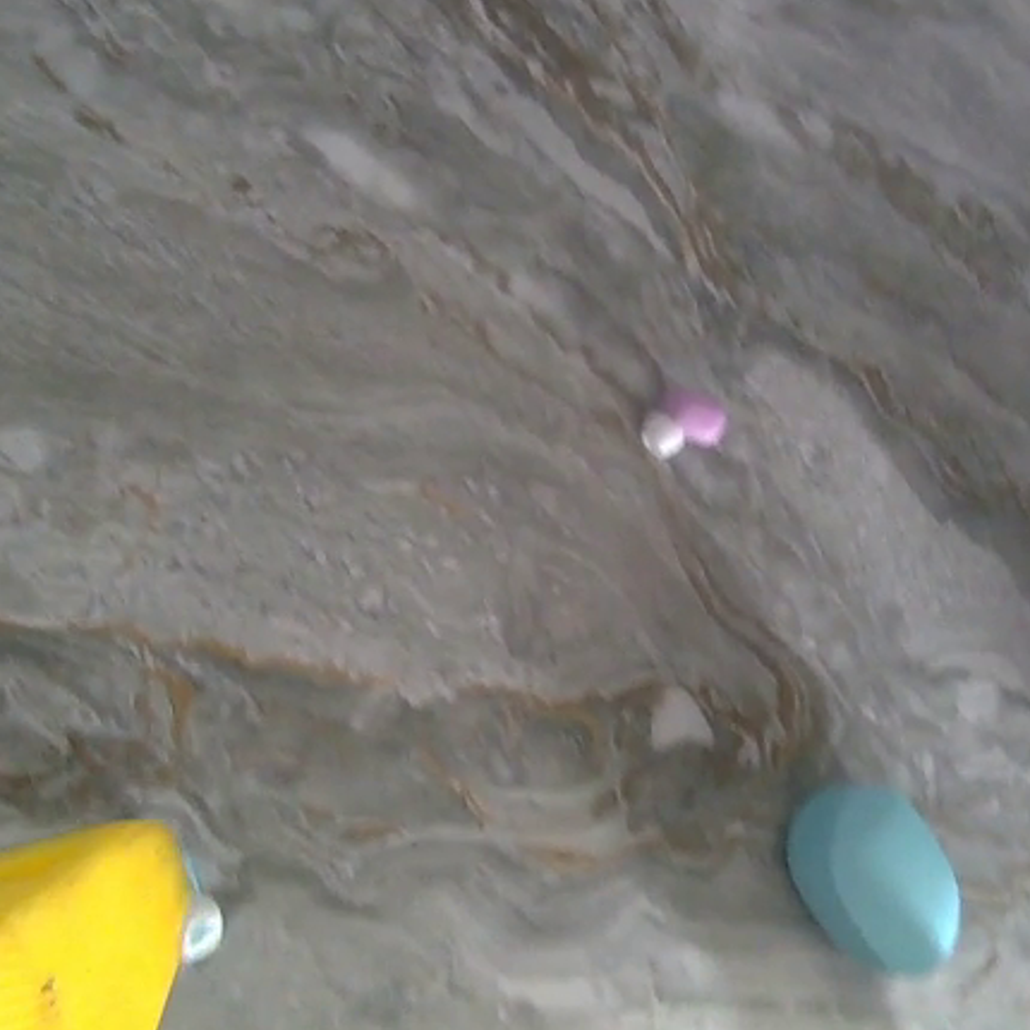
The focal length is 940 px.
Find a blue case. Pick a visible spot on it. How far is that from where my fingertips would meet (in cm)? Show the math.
Where the fingertips would meet: at (647, 867), depth ≈ 9.3 cm
Blue case: at (875, 875), depth ≈ 26.9 cm
Ahead = object depth − fingertip depth = 26.9 − 9.3 = 17.6 cm
Right of the fingertips ≈ 6.8 cm
Down from the fingertips ≈ 6.9 cm
Total distance = √(ahead² + right² + down²) = √(17.6² + 6.8² + 6.9²) = 20.1 cm
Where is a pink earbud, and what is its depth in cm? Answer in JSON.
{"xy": [688, 417], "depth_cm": 28.6}
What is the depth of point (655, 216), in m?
0.310
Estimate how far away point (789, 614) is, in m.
0.305
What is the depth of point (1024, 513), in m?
0.383
